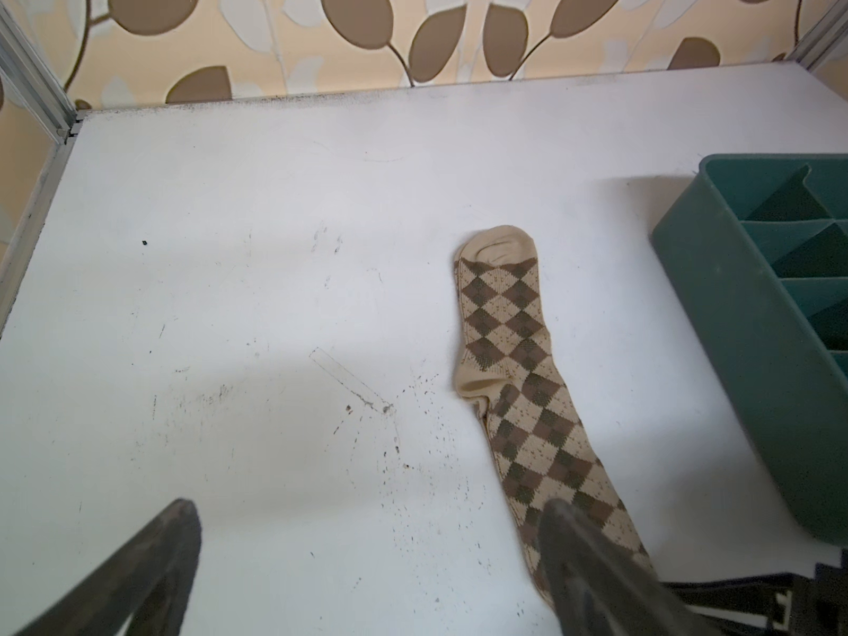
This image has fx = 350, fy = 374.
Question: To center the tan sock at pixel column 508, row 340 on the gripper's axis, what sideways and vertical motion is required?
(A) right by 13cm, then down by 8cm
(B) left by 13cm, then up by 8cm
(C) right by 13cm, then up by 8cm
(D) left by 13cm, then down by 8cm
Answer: A

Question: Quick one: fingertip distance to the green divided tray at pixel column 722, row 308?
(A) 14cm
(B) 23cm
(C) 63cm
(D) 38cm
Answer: D

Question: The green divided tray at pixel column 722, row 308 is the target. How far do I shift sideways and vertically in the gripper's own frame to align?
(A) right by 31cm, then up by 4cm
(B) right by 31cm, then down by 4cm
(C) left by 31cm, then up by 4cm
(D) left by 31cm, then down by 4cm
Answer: B

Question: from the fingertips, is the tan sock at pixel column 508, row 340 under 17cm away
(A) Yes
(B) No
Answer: B

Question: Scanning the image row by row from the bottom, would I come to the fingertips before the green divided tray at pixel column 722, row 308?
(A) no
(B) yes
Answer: B

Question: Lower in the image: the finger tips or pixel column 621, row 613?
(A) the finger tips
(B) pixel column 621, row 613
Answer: B

